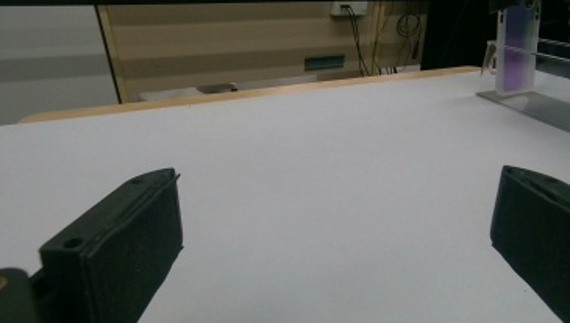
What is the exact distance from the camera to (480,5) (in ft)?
4.09

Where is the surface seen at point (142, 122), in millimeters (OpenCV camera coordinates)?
(-156, -43, 381)

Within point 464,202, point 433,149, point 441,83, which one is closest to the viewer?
point 464,202

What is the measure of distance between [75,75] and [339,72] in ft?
3.70

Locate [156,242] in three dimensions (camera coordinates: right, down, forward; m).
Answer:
(-0.031, 0.020, 0.084)

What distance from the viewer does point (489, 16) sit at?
123.6 cm

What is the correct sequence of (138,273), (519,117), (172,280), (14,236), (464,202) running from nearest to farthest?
(138,273) < (172,280) < (14,236) < (464,202) < (519,117)

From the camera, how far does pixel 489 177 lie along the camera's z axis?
27.8cm

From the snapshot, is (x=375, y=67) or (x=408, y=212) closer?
(x=408, y=212)

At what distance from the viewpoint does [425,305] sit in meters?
0.17

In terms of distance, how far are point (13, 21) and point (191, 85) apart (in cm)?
59.8

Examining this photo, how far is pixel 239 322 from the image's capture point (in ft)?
0.54

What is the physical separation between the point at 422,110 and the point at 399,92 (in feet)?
0.23

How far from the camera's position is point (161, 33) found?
52.36 inches

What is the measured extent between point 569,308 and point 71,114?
1.678 ft

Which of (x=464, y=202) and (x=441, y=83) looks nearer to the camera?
(x=464, y=202)

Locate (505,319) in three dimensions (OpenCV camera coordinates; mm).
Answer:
(109, 78, 162)

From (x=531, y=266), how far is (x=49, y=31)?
4.833 ft

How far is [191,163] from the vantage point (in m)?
0.30

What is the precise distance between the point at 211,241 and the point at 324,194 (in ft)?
0.30

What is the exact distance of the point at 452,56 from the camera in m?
1.40

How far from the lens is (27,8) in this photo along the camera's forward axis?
1131 millimetres

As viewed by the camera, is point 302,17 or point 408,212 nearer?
point 408,212
